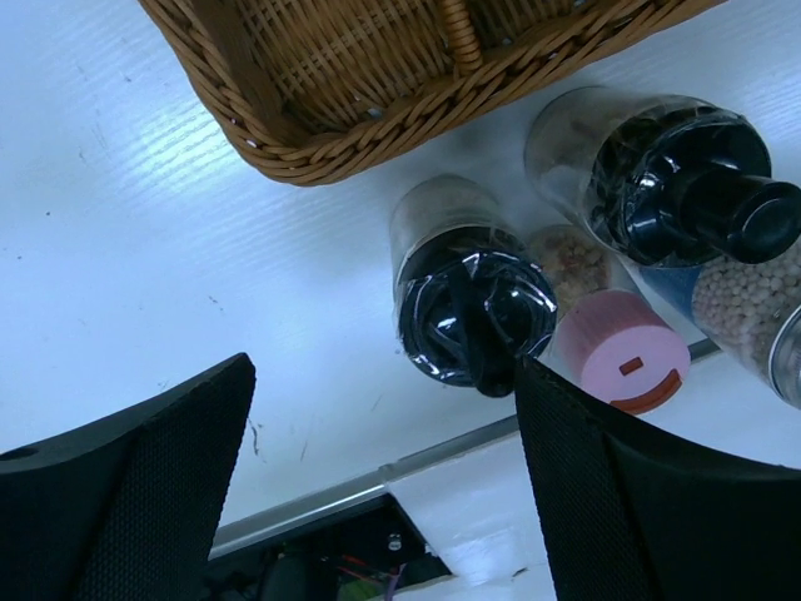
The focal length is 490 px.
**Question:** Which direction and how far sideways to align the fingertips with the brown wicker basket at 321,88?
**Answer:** left: 1.4 inches

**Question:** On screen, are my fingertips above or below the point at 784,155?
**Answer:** below

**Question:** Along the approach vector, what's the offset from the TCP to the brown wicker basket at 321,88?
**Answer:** 6.0 inches

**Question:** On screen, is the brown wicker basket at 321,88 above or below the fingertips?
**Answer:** above

